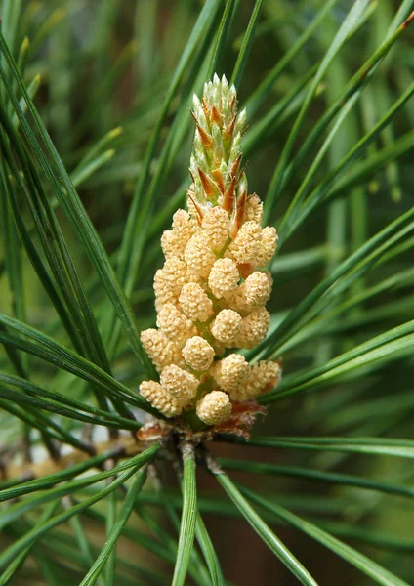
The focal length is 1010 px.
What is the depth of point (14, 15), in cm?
17.3
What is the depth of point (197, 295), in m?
0.144
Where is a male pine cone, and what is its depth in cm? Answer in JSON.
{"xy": [213, 277], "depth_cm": 14.4}
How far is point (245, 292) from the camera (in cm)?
14.7
